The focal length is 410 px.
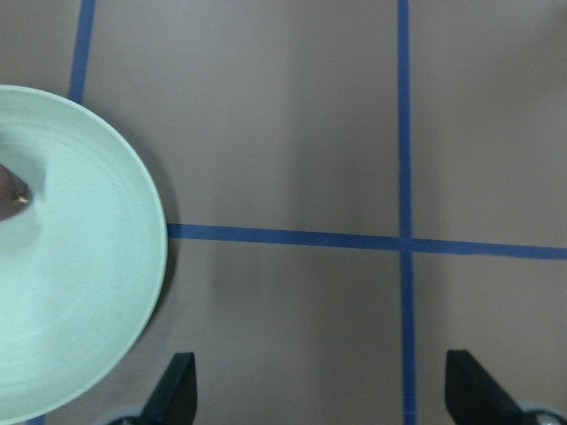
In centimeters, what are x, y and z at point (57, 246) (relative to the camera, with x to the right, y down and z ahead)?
(-14.9, 2.3, 26.4)

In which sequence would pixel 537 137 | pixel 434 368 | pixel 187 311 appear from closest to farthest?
pixel 187 311
pixel 434 368
pixel 537 137

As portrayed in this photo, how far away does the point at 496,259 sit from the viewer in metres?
0.315

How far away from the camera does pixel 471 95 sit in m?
0.334

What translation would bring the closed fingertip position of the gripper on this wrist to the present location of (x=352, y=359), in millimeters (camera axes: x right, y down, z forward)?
(33, 45, 125)

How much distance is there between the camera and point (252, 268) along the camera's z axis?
285 millimetres

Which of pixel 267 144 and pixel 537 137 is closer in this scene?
pixel 267 144

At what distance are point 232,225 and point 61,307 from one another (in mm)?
120

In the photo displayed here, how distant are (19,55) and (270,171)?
192mm

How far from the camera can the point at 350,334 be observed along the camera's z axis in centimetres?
28.8

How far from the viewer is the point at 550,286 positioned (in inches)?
12.56

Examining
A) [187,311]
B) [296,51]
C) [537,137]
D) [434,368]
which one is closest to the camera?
[187,311]

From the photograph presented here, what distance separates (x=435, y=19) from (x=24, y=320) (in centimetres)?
37.7

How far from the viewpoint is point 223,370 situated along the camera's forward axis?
272mm

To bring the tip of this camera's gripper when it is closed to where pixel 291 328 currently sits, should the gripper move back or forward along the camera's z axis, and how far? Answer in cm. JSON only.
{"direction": "forward", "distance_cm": 12.2}

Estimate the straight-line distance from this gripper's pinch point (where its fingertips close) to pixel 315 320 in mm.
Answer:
127

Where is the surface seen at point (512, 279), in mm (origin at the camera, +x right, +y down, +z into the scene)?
(173, 52, 315)

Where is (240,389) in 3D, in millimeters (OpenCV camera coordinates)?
(-31, 118, 271)

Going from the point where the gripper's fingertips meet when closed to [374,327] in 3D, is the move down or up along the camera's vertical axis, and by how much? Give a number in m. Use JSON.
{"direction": "down", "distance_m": 0.024}

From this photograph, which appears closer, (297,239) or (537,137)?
(297,239)

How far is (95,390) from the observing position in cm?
25.8

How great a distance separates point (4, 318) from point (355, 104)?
0.279 m

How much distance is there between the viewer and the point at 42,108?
0.858 ft

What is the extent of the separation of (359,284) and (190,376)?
0.176m

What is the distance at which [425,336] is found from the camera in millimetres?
297

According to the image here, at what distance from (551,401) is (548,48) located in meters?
0.290

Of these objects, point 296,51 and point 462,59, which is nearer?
point 296,51
